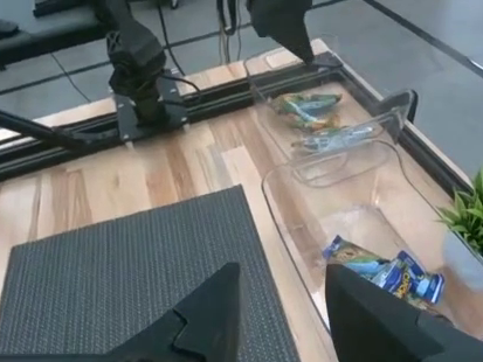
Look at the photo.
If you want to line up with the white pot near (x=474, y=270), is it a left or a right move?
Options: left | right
right
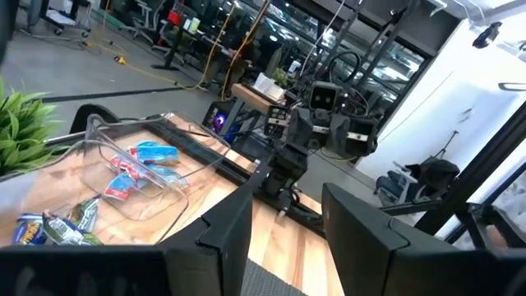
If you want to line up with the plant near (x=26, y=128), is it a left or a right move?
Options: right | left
left
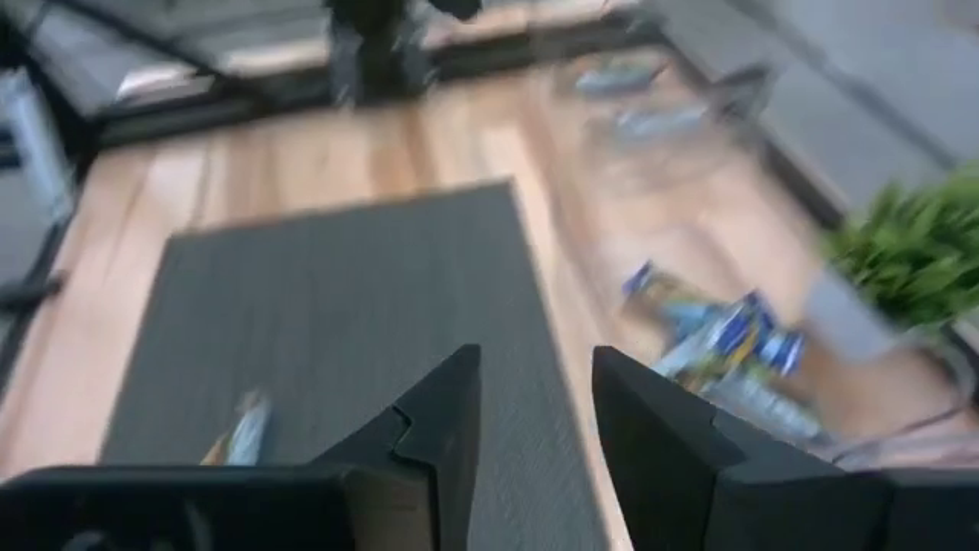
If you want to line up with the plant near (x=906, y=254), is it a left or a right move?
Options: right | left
right
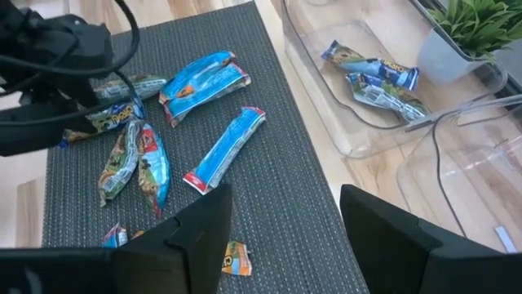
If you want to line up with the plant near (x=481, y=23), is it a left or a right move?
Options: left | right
right
